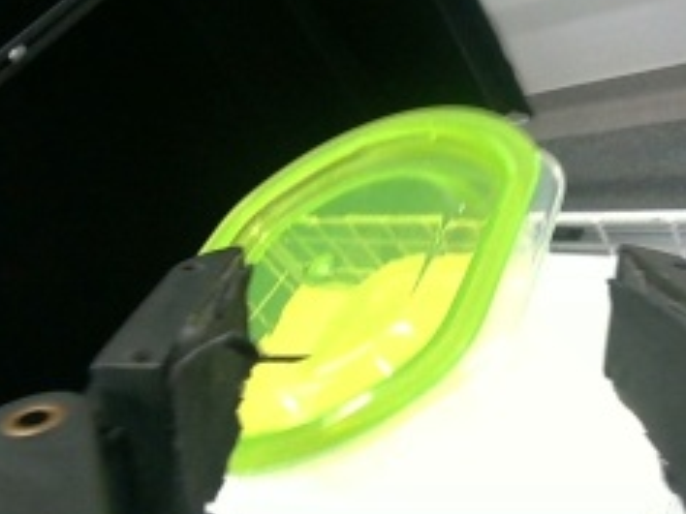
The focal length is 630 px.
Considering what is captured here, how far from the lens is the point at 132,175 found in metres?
1.161

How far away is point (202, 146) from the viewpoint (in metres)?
1.242

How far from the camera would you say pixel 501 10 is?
5.735ft

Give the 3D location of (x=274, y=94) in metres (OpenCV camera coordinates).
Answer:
(-0.140, -0.340, 1.328)

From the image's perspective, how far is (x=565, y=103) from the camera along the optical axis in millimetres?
1860

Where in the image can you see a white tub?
(518, 503)

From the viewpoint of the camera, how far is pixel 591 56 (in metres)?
1.715

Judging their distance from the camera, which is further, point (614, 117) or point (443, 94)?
point (614, 117)

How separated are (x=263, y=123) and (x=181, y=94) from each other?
183 millimetres

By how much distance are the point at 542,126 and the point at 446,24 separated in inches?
29.30

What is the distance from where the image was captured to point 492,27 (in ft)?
5.932

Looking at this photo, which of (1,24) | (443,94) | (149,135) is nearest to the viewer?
(1,24)

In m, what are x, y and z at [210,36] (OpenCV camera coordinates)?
(-0.251, -0.424, 1.222)

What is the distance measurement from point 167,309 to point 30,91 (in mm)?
1100

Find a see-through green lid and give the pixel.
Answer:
(388,268)

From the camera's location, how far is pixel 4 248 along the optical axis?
41.05 inches

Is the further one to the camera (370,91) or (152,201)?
(370,91)

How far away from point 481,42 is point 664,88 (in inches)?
20.28

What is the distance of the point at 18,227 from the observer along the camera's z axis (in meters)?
1.053
